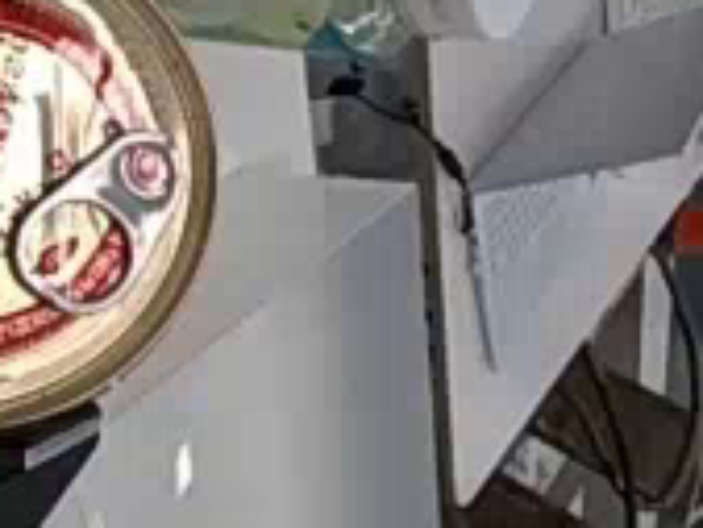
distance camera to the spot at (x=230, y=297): 32.1 centimeters
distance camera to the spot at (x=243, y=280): 32.9 centimeters
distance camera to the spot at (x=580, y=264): 115.6 centimeters
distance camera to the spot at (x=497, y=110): 89.4 centimeters
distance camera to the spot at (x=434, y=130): 80.4 centimeters
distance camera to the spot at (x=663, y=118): 75.9 centimeters
